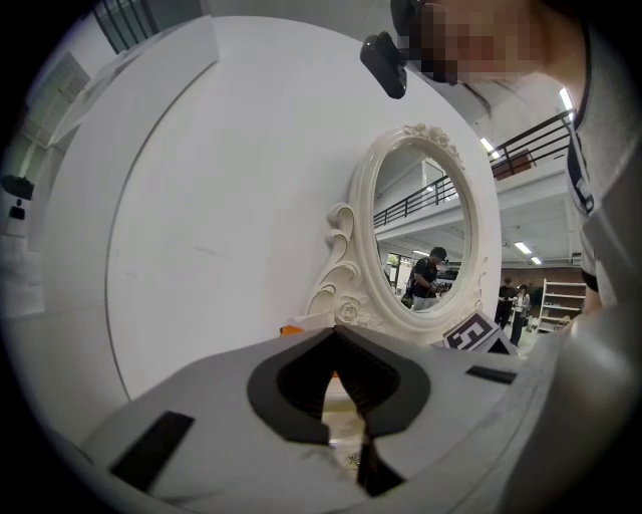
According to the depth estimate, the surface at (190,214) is 28.3 centimetres from the camera.
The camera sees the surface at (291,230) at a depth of 31.8 centimetres.
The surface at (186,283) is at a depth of 28.2 centimetres.
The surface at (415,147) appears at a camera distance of 38.5 centimetres.
